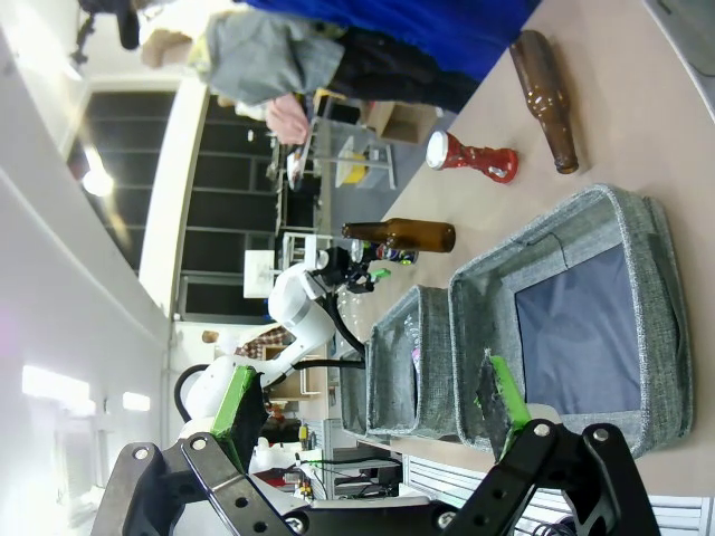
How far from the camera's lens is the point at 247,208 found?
510.6 cm

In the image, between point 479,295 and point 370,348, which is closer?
point 479,295

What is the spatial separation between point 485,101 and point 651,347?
1.584ft

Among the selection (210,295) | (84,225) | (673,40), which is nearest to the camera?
(673,40)

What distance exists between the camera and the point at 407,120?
2708 mm

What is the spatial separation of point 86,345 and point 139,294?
1248 millimetres

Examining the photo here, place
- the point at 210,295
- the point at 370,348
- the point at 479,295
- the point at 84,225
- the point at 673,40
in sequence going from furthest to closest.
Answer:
1. the point at 210,295
2. the point at 84,225
3. the point at 370,348
4. the point at 479,295
5. the point at 673,40

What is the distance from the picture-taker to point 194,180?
492.2cm

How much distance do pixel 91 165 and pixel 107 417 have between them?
83.24 inches

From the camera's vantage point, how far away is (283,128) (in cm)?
222.0

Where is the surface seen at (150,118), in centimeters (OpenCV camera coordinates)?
(-270.6, -205.0, 457.1)

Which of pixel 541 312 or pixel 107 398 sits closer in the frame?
pixel 541 312

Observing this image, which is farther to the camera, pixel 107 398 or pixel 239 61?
pixel 107 398

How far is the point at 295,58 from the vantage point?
127.5cm

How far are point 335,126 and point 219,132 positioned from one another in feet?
8.697

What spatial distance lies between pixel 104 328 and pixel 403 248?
125.10 inches

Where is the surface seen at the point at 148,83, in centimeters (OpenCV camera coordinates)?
(-273.5, -251.5, 441.4)

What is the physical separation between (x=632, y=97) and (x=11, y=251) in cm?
257.1

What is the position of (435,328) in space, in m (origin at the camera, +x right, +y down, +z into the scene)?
(0.107, 0.073, 0.562)

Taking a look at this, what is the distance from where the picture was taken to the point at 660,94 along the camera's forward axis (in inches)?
10.90

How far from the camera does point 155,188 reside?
4.578m

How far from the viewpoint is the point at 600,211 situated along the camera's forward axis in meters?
0.325

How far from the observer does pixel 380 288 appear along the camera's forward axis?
107.9cm
